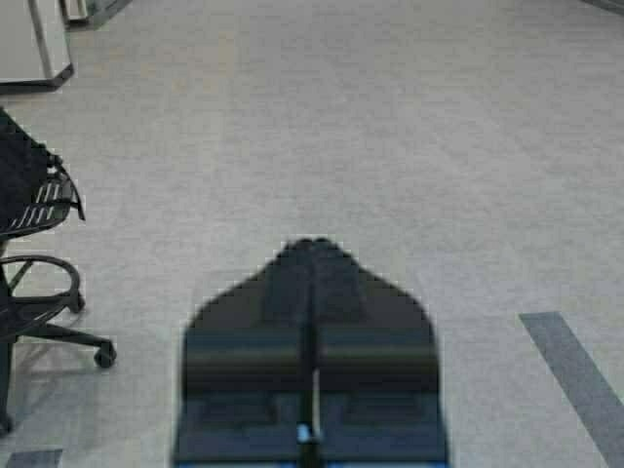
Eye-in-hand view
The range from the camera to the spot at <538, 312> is 2.05 metres.
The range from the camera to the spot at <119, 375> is 1.86 metres.
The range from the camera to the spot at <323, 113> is 3.84 metres.
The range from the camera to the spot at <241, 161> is 3.22 metres.
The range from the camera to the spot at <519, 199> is 2.75 metres.
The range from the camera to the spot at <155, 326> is 2.05 metres.
